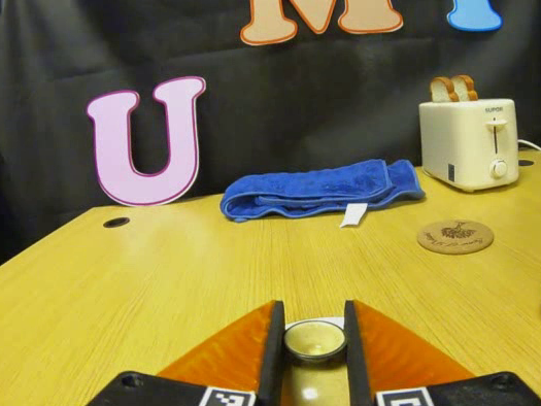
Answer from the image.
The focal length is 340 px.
**Camera-to-point at (380, 74) range in mm?**
615

**Estimate the real-world distance between the point at (202, 53) and the point at (402, 340). Measure in mm.**
682

**Tell me by how much the point at (75, 125) is farther from the camera than the point at (402, 340). Measure in mm.**
551

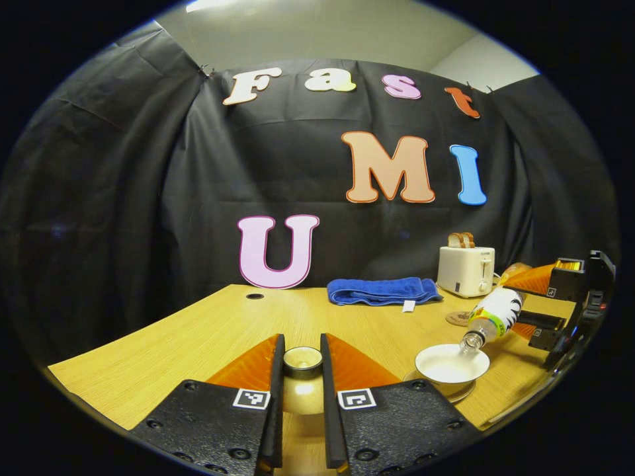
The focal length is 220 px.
**Camera-to-point at (292, 318) range in mm?**
424

**Estimate the real-world distance between the point at (233, 375) and the point at (406, 280). Measure in mm.**
638

**Tell me by how much the point at (167, 326) is farther from the camera than the point at (190, 349). Measure in mm.**
57

